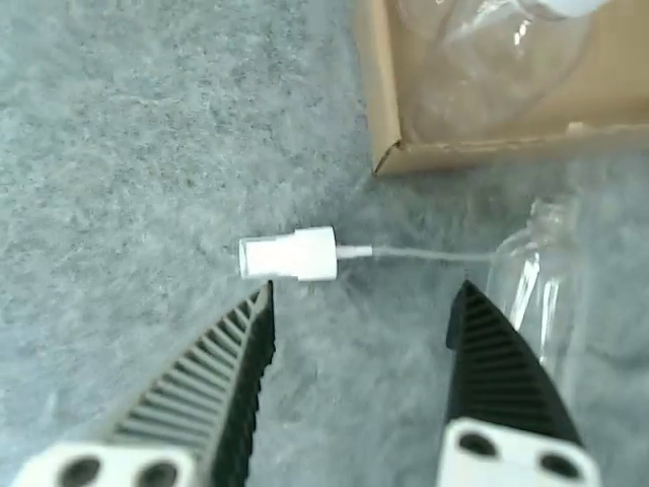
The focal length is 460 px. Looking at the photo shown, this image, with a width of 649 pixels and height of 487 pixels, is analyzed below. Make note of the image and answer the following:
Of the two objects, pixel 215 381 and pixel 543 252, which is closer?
pixel 215 381

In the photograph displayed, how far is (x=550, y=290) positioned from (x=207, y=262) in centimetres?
15.3

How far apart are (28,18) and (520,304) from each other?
273mm

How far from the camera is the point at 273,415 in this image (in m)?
0.205

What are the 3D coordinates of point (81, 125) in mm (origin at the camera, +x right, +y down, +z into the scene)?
(-116, -59, 220)

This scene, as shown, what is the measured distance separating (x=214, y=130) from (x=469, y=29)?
0.124 m

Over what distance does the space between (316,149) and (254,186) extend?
0.034 m

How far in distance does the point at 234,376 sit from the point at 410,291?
120mm

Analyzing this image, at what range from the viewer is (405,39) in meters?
0.205

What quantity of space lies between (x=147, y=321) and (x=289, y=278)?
0.069 meters

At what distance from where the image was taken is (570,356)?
198 mm

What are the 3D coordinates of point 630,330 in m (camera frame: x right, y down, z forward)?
(0.132, 0.036, 0.197)

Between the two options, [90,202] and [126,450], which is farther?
[90,202]

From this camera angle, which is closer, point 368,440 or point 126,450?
point 126,450

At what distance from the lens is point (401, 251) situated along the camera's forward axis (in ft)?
0.668

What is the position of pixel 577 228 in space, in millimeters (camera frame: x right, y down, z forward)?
(111, -8, 200)

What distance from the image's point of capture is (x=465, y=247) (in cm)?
20.2

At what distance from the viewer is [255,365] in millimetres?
110

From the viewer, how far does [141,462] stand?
0.073m

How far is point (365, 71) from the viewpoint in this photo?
201mm

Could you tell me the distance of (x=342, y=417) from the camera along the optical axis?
0.203 m
